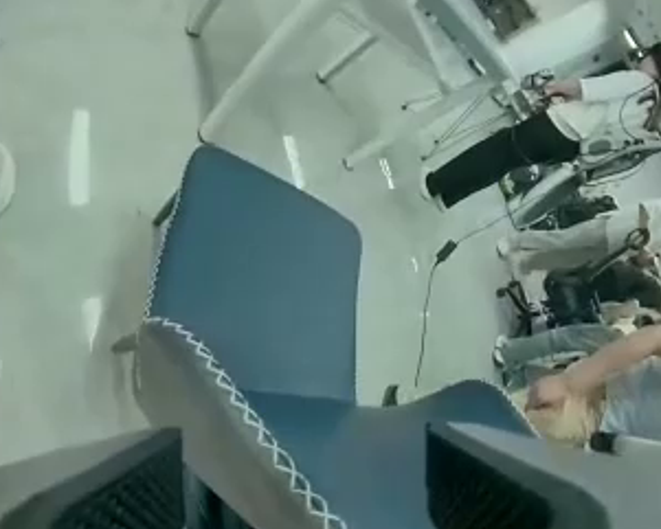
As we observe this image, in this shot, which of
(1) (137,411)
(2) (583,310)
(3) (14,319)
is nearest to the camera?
(3) (14,319)

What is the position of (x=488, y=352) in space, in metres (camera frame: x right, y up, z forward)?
(1.058, -0.581, 2.095)

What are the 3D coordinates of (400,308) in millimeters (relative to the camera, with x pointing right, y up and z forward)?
(321, -200, 1504)

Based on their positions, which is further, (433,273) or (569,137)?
(433,273)

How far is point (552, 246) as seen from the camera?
240.1 centimetres

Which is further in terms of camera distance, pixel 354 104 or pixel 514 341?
pixel 514 341

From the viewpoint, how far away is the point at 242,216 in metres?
0.517

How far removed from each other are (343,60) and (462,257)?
140.6 centimetres

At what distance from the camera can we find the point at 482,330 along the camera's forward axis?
6.873 feet

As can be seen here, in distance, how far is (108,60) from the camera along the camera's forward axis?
2.634 ft

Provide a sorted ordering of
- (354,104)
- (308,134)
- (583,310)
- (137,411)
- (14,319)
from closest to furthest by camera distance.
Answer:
1. (14,319)
2. (137,411)
3. (308,134)
4. (354,104)
5. (583,310)

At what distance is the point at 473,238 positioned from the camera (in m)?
2.381

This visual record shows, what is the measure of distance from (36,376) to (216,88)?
1.051 meters

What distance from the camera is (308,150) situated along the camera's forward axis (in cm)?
132.7

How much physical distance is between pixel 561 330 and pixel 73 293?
8.259 ft

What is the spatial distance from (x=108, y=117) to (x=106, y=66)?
0.637ft

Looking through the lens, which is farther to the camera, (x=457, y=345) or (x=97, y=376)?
(x=457, y=345)

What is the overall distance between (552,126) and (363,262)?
1.135 meters

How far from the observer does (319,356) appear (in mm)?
558

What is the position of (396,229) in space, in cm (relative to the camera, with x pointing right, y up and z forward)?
(32.8, 17.4, 164.1)

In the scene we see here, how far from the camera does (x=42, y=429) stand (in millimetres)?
513

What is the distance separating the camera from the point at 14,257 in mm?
554

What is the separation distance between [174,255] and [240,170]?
195 mm
